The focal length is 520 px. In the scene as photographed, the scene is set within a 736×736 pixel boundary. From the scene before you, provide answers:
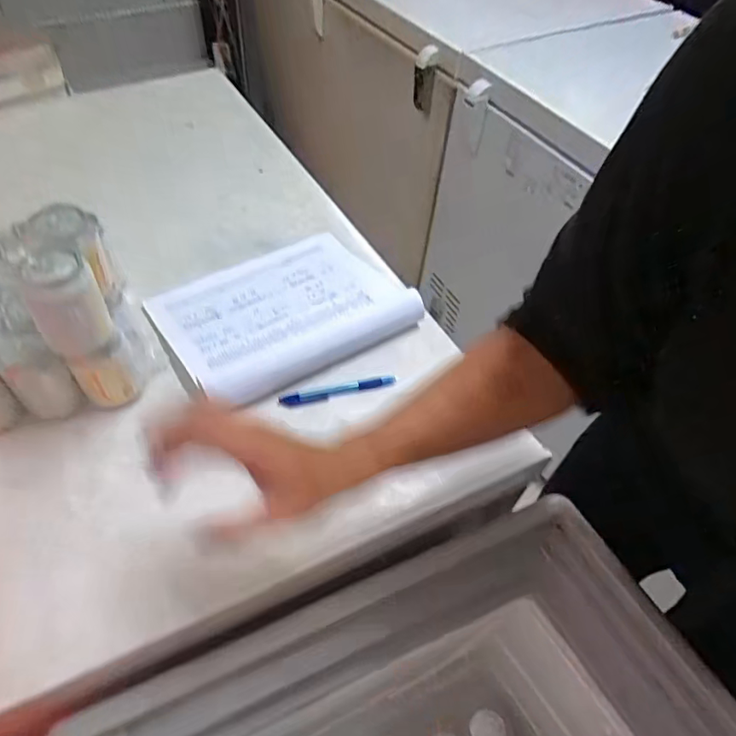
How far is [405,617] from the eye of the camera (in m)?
0.510

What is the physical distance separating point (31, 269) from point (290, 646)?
1.368 ft

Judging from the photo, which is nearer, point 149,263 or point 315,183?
point 149,263

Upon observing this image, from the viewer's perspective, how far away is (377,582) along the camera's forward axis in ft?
1.650

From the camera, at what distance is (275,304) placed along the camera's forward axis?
26.53 inches

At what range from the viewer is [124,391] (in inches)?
22.03

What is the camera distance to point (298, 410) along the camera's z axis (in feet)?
1.937

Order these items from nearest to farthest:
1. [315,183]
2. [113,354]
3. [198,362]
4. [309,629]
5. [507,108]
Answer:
1. [309,629]
2. [113,354]
3. [198,362]
4. [315,183]
5. [507,108]

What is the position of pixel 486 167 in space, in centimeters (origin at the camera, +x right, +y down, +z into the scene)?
(27.4, -46.9, 133.2)

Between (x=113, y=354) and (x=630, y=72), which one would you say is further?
(x=630, y=72)

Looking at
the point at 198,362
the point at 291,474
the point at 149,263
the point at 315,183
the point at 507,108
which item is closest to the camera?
the point at 291,474

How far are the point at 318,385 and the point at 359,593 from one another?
0.771 ft

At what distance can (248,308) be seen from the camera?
670mm

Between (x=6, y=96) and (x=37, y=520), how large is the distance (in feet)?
3.007

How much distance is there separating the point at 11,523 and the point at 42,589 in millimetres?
85

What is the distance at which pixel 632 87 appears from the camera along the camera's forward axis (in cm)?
146.6

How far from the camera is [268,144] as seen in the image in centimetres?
95.2

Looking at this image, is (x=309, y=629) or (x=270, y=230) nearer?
(x=309, y=629)

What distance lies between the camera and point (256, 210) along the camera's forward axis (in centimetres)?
83.8

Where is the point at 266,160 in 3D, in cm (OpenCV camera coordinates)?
(-17.9, -35.0, 92.3)

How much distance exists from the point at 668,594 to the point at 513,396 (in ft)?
1.609

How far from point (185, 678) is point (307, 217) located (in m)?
0.659

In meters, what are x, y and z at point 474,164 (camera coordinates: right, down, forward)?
(0.246, -0.479, 1.334)
